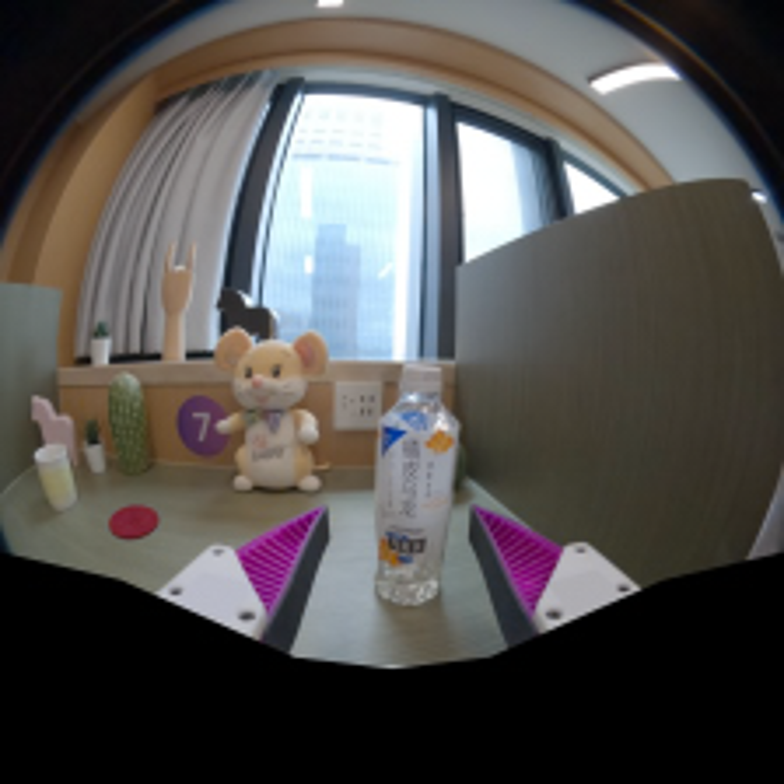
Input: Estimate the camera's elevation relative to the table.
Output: 22.9 centimeters
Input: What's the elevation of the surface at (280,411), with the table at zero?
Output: 13.0 centimeters
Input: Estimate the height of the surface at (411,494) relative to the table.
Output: 12.3 centimeters
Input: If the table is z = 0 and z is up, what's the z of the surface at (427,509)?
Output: 11.0 centimeters
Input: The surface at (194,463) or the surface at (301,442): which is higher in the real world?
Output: the surface at (301,442)
